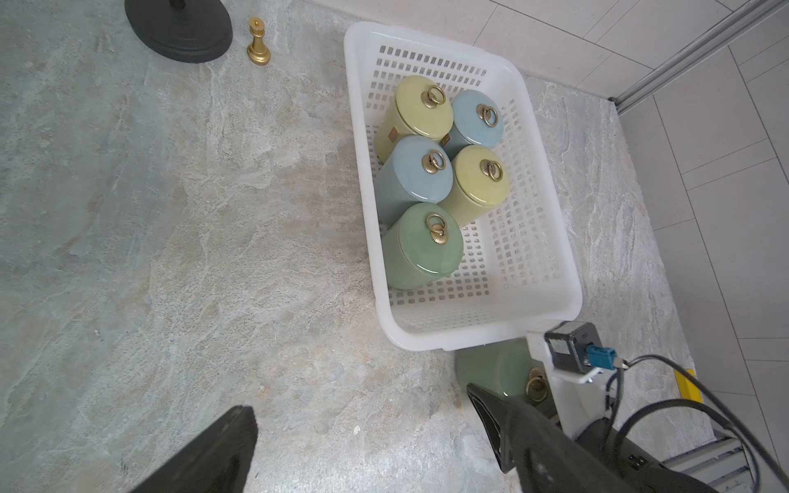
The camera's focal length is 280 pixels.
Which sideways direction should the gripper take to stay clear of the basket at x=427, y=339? Left.
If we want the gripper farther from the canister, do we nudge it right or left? Left.
